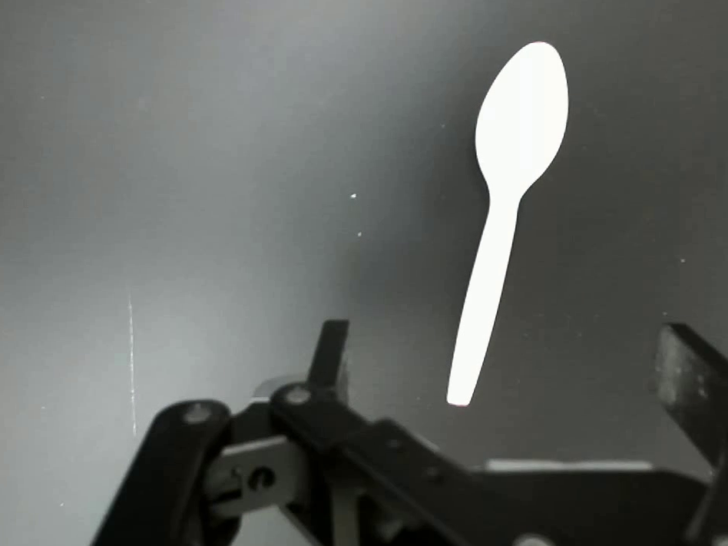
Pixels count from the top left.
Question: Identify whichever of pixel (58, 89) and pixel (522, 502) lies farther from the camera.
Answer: pixel (58, 89)

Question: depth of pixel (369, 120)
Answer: 21.1 cm

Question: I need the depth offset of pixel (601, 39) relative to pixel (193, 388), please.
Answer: -4.5 cm

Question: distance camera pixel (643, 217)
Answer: 21.8 cm

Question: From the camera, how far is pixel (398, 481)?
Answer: 8.4 cm

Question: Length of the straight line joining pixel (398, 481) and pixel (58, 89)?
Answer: 19.7 cm

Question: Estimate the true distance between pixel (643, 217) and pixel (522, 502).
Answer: 17.1 cm

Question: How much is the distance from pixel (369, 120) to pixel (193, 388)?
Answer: 13.4 cm

